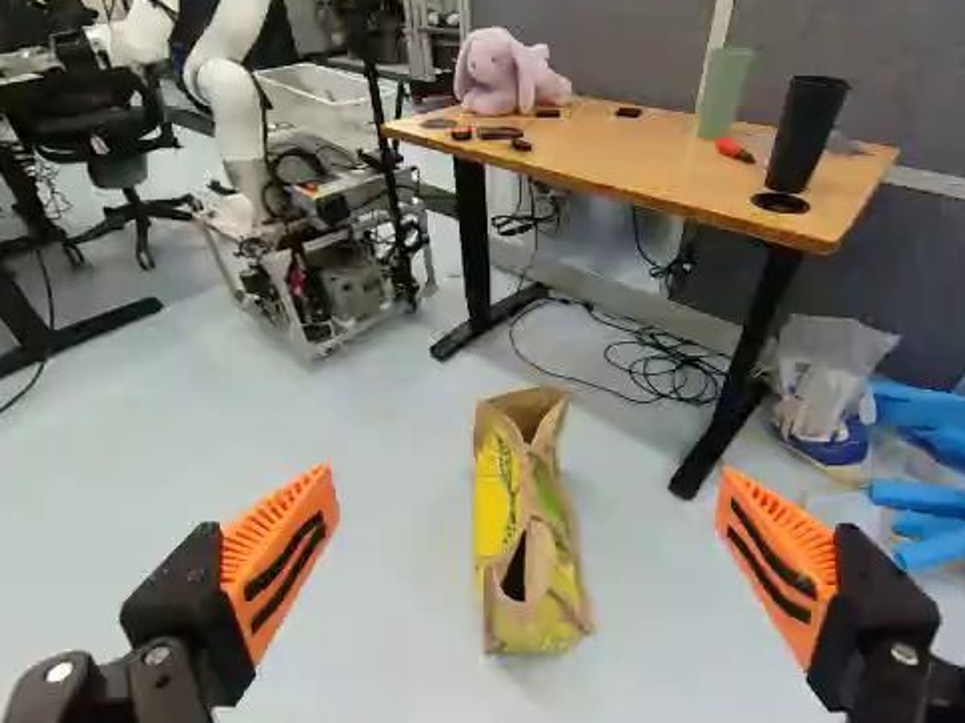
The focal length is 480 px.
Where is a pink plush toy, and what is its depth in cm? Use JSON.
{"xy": [504, 76], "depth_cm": 118.4}
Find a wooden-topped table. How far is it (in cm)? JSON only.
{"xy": [668, 166], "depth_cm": 93.5}
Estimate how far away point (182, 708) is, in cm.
9.4
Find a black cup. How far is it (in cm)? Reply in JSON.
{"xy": [804, 132], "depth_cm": 76.2}
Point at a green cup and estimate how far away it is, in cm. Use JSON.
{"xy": [724, 92], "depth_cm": 101.1}
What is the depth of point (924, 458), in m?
1.259
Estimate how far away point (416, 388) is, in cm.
148.3
